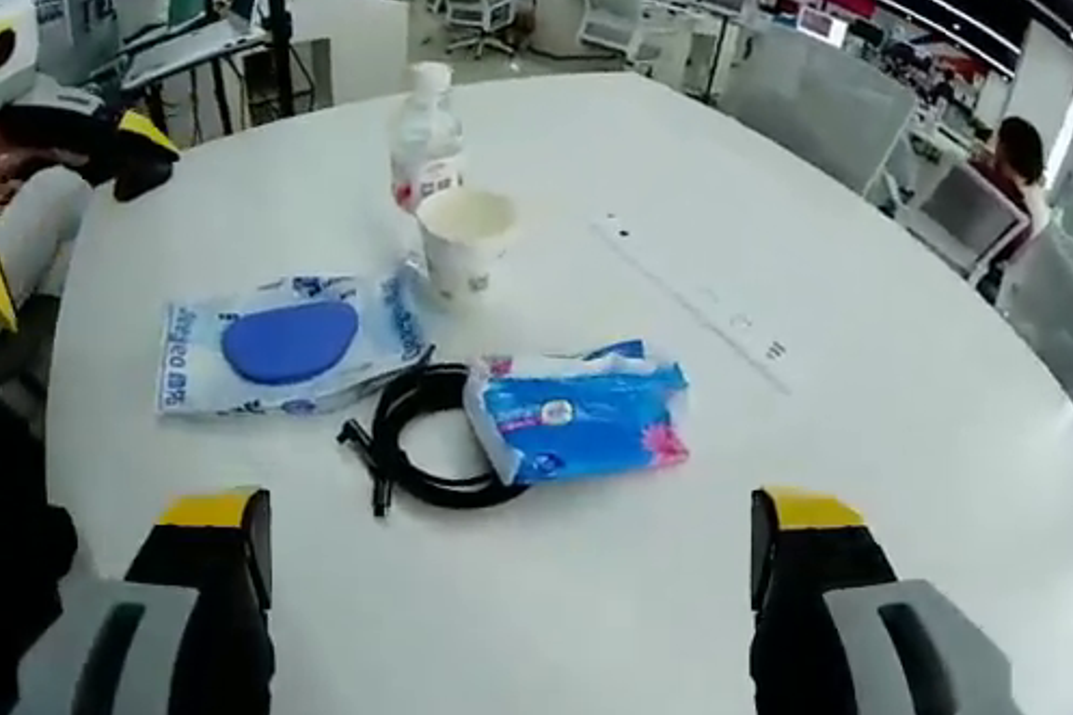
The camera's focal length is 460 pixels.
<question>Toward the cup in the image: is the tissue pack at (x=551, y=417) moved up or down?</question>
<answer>Up</answer>
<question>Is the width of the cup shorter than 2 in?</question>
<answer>No</answer>
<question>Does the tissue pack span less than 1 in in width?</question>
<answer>No</answer>
